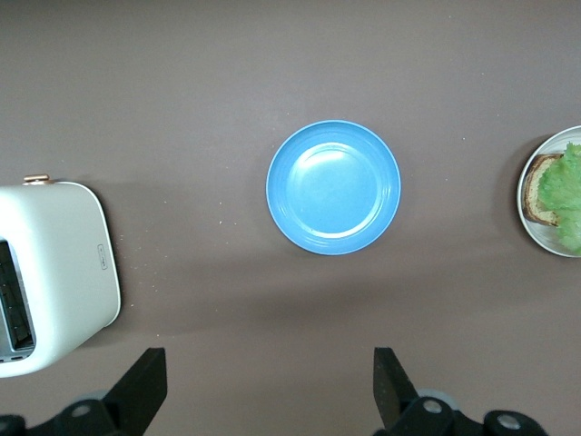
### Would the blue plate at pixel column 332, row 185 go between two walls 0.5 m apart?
yes

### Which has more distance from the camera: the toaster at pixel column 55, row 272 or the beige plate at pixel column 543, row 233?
the beige plate

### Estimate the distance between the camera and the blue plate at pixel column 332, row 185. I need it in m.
roughly 0.534 m

